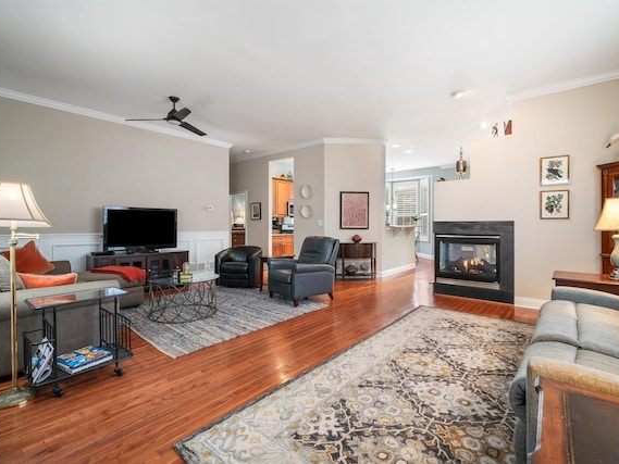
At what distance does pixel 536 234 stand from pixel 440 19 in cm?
306

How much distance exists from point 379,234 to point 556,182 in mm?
3202

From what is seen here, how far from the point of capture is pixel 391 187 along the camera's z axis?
10587 millimetres

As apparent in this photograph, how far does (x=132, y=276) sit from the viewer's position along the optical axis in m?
3.99

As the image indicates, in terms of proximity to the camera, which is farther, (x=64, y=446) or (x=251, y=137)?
(x=251, y=137)

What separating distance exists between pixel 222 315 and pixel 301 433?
2.32 metres

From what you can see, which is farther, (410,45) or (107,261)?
(107,261)

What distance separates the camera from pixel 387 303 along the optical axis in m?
4.34

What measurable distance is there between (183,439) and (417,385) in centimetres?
152

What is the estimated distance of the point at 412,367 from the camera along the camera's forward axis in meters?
2.38

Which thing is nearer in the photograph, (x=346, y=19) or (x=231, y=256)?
(x=346, y=19)

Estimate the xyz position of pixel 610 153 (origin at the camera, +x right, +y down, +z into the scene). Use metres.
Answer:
(3.58, -0.93, 3.53)

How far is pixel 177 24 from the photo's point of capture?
2.71 metres

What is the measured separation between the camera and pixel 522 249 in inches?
163

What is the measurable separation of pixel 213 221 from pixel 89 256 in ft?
7.79

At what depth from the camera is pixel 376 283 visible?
5.93 m

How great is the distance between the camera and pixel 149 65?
3410mm

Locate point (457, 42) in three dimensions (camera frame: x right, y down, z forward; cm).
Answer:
(145, -185, 293)

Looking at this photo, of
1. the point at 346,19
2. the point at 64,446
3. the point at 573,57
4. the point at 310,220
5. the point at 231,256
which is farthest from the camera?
the point at 310,220

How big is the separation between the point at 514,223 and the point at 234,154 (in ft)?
20.7

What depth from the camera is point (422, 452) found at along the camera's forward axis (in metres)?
1.50

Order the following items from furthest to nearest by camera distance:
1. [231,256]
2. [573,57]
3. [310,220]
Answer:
[310,220]
[231,256]
[573,57]

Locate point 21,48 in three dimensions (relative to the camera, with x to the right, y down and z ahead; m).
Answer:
(-2.90, -1.85, 3.08)
